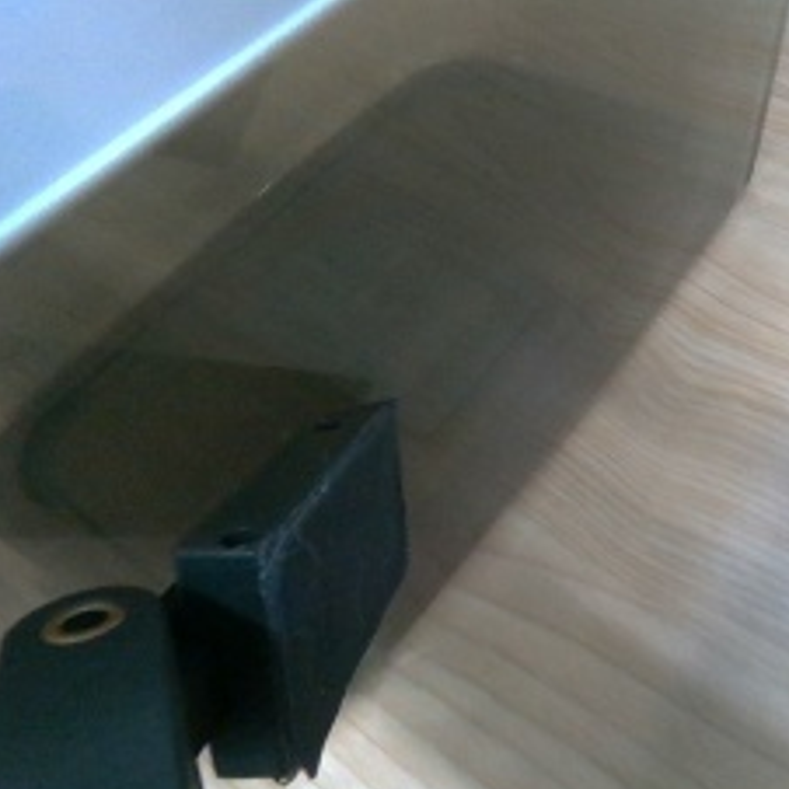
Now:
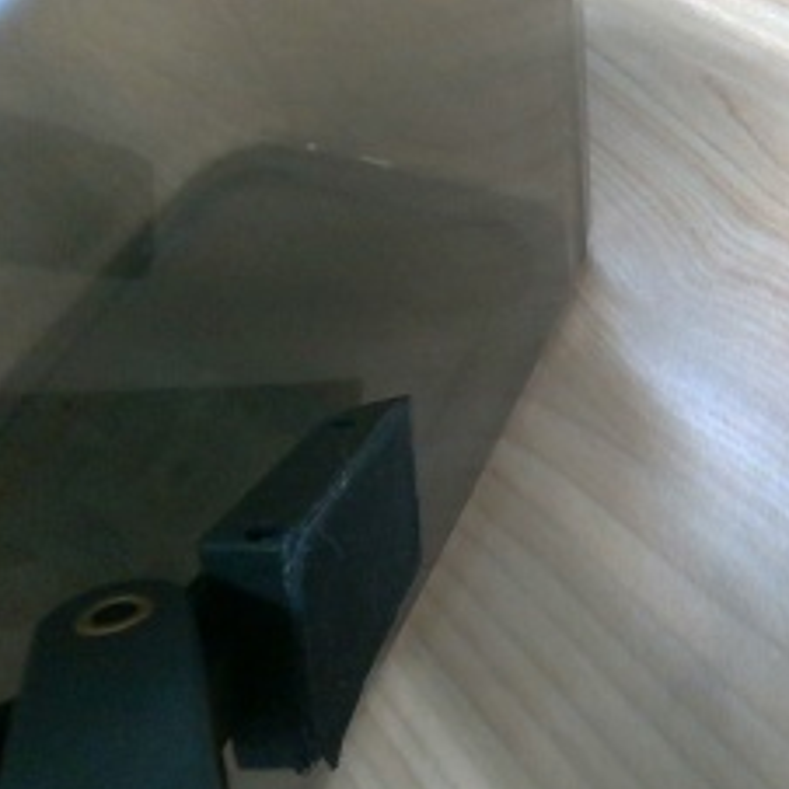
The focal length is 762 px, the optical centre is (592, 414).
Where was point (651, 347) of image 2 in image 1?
[636, 483]
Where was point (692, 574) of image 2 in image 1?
[733, 730]
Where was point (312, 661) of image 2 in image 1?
on the gripper
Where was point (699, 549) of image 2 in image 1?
[734, 701]
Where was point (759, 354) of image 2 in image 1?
[747, 474]
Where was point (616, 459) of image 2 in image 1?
[626, 613]
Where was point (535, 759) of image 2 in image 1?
out of view
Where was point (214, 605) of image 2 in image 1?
on the gripper
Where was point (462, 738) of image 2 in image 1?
out of view
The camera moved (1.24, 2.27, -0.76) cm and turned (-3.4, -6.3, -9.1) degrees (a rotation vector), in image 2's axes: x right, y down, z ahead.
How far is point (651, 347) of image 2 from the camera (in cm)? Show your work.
Same point in image 1: (636, 483)
Lens distortion: small
With the camera's turn undone = (636, 483) rotated by (3.4, 6.3, 9.1) degrees = (712, 451)
Shift in y = 451 - 347 = 104 px
Pixels from centre = 451 - 414 = 37 px
Depth = (focal length · move down - pixels from centre · move ahead) / shift = (762 · 2.27 - 37 · (-0.76)) / 104 = (1729.74 - (-28.12)) / 104 = 1757.86 / 104 = 16.9 cm
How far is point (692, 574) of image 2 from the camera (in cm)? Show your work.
Same point in image 1: (733, 730)
Lens distortion: small
With the camera's turn undone = (733, 730) rotated by (3.4, 6.3, 9.1) degrees = (768, 710)
Shift in y = 710 - 574 = 136 px
Pixels from centre = 710 - 414 = 296 px
Depth = (focal length · move down - pixels from centre · move ahead) / shift = (762 · 2.27 - 296 · (-0.76)) / 136 = (1729.74 - (-224.96)) / 136 = 1954.7 / 136 = 14.4 cm
